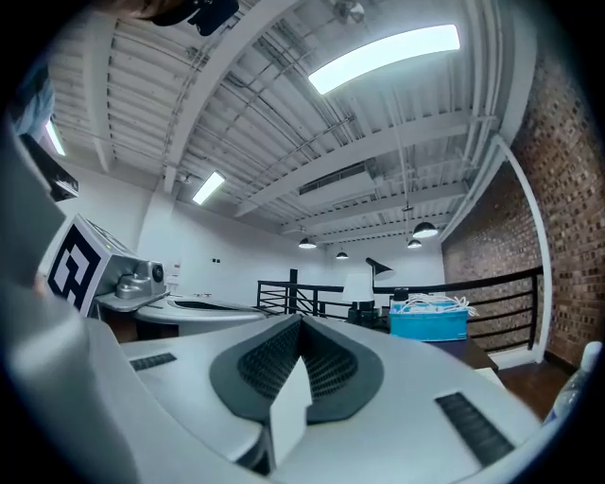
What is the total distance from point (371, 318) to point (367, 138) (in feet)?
6.77

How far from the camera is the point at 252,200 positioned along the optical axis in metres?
3.07

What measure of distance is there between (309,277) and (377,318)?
4707mm

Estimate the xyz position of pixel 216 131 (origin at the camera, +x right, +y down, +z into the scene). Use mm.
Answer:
(-1177, -1515, 1509)

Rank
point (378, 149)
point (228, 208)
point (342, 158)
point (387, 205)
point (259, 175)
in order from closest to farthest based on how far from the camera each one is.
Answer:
point (378, 149), point (342, 158), point (259, 175), point (387, 205), point (228, 208)

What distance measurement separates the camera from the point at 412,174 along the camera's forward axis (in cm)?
204.4

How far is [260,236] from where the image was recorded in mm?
4227

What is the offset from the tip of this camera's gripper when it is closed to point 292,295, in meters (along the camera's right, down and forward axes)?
(-0.223, 1.254, 3.200)

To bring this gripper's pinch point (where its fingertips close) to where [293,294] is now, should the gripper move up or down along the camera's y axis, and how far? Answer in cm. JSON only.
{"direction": "down", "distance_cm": 123.3}

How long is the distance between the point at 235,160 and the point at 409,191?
11.413 ft

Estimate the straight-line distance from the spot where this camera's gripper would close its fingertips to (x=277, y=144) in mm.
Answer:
2264

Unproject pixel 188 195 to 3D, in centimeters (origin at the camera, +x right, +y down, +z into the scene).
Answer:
(-266.8, -108.5, 274.8)

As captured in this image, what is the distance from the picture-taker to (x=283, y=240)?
4.90 m

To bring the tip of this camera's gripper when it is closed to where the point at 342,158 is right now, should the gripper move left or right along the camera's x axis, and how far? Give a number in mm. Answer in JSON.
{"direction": "right", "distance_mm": 579}

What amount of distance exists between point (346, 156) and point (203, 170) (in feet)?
8.28

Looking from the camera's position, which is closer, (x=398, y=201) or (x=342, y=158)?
(x=342, y=158)

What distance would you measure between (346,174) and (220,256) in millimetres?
3304

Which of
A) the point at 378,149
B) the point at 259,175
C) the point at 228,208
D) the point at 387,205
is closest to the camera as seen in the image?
the point at 378,149

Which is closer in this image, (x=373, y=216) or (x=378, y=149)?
(x=378, y=149)

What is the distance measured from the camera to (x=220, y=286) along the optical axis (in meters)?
3.13

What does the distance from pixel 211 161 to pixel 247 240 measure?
2.29 meters

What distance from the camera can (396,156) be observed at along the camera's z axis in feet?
5.89

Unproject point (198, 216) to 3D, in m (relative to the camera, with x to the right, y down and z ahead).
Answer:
(-2.476, -0.603, 2.930)

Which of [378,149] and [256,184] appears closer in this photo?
[378,149]

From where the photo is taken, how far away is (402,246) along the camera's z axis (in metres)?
4.36

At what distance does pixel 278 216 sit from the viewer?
421.8 centimetres

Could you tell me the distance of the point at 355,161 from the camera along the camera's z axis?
171.9cm
